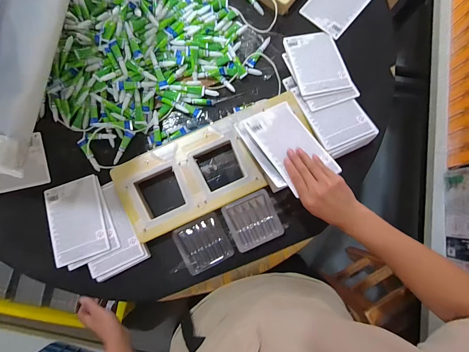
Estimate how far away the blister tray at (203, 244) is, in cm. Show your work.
Edges: (180, 254), (225, 232)
Physical size: about 10.8 cm
Size in the image = sqrt((225 - 180)^2 + (254 - 232)^2) = 50 px
Focal length: about 270 px
Depth = focal length * physical size / size in the image = 270 * 10.8 / 50 = 58.3 cm
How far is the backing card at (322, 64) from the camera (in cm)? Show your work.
Edges: (307, 34), (327, 92)
Physical size: about 14.3 cm
Size in the image = sqrt((327 - 307)^2 + (92 - 34)^2) = 61 px
Depth = focal length * physical size / size in the image = 270 * 14.3 / 61 = 63.3 cm
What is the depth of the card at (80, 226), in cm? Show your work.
Edges: (70, 181), (83, 258)
Physical size: about 16.7 cm
Size in the image = sqrt((83 - 70)^2 + (258 - 181)^2) = 78 px
Depth = focal length * physical size / size in the image = 270 * 16.7 / 78 = 57.8 cm
